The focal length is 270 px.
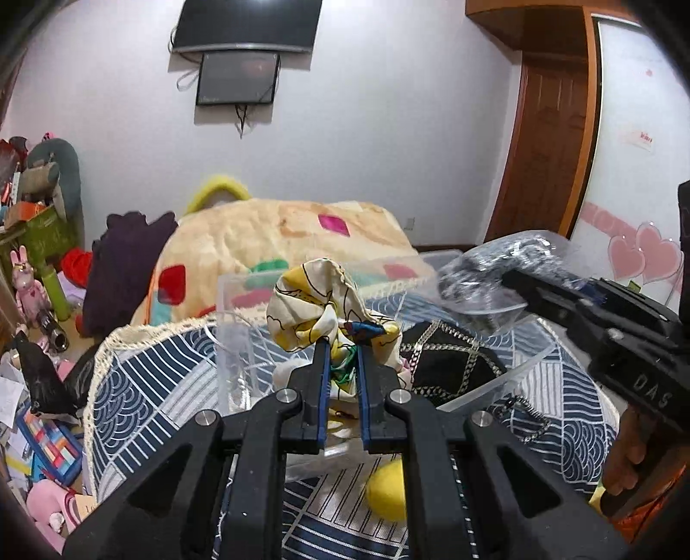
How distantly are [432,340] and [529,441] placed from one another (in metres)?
0.14

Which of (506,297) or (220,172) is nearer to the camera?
(506,297)

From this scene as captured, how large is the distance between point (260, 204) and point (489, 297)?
0.71 metres

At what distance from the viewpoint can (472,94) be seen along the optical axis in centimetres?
146.5

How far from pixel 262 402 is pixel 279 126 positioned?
1.45m

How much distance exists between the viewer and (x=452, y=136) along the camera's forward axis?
1.62 m

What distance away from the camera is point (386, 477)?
12.9 centimetres

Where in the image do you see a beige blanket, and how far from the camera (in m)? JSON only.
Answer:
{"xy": [280, 233], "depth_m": 0.635}

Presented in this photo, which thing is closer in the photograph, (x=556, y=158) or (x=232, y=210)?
(x=232, y=210)

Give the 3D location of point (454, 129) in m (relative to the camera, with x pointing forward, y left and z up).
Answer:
(1.586, -0.789, 1.086)

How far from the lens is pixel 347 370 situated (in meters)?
0.11

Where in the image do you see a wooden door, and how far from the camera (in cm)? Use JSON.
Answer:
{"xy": [543, 147], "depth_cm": 143.9}

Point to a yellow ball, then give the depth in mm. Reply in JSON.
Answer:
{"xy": [386, 489], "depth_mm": 122}

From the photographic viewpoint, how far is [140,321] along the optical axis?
421mm

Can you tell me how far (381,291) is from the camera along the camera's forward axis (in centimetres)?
31.4

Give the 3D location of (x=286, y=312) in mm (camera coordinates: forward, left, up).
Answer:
(113, 25, -15)

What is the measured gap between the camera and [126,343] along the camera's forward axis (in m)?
0.21

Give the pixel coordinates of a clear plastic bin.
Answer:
[233, 345]

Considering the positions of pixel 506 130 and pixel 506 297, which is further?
pixel 506 130

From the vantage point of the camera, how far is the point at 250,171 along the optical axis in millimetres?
1284

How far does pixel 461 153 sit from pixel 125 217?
6.781ft
